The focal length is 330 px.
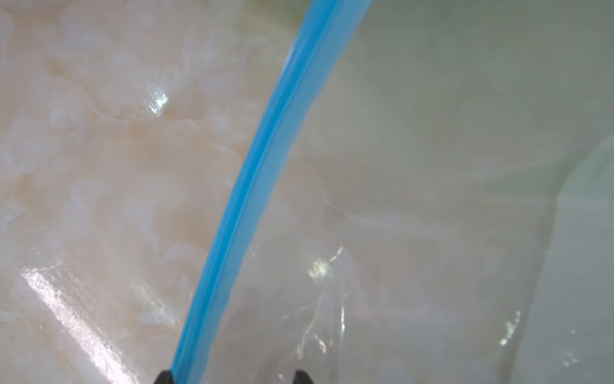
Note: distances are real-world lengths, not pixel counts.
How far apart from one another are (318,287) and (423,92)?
3.67 inches

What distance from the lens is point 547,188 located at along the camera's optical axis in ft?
0.53

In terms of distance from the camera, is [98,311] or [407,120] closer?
[98,311]

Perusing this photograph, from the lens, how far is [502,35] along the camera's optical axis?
17.3cm

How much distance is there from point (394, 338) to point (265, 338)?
0.170 ft

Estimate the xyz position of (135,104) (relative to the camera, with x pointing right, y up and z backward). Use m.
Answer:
(-0.081, 0.039, -0.142)

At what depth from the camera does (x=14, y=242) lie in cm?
12.2

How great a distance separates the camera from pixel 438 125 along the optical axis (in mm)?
160

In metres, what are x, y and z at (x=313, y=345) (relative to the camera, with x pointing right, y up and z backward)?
(0.002, -0.058, -0.133)

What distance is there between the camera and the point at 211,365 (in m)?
0.13

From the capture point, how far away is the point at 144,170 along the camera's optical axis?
137 mm

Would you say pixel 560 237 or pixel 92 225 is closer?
pixel 92 225

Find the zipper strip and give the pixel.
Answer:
(268, 141)

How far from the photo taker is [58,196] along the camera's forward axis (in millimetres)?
129

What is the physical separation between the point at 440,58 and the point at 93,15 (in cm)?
16.6

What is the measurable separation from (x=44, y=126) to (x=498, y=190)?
0.20m

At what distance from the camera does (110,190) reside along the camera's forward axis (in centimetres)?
13.3
